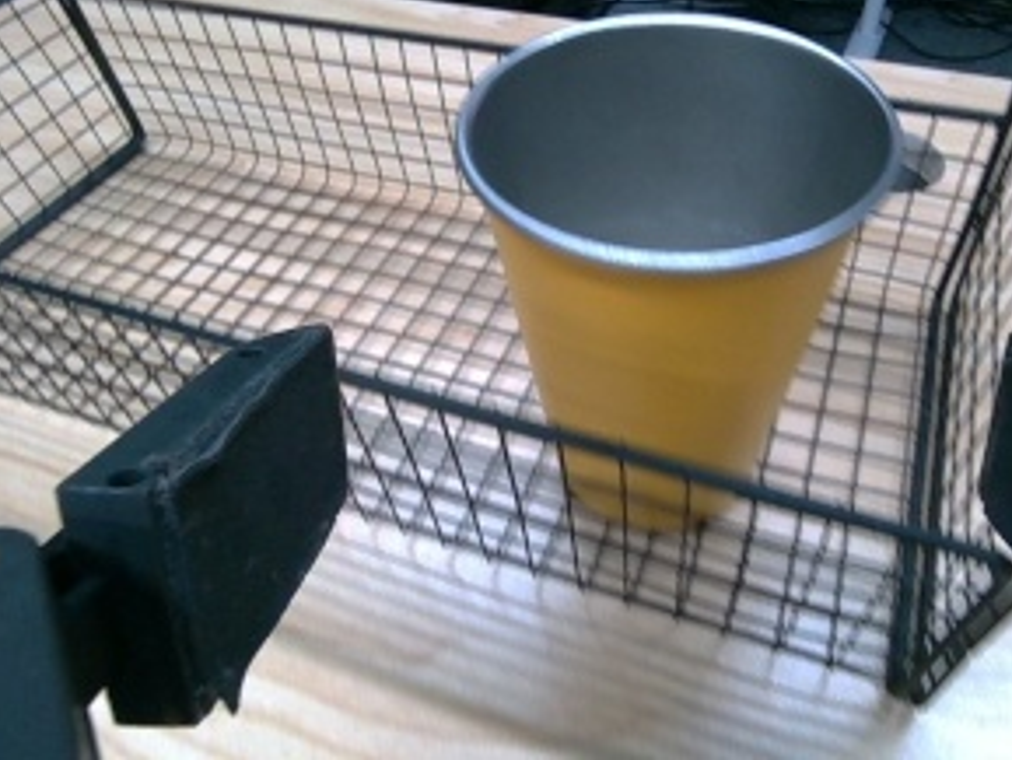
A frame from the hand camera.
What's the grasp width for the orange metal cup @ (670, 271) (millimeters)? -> approximately 80 millimeters
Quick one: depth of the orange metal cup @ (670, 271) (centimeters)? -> approximately 12.2 centimeters
